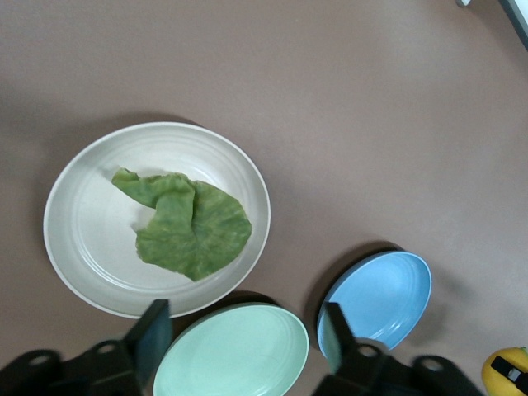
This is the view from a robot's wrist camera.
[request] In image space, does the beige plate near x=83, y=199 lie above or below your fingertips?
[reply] above
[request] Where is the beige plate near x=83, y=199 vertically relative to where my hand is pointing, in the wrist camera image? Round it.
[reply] 5 cm up
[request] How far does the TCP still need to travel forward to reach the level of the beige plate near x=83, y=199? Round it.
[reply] 11 cm
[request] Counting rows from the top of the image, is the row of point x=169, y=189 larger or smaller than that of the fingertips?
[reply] smaller
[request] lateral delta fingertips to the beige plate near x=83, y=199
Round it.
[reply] 14 cm left
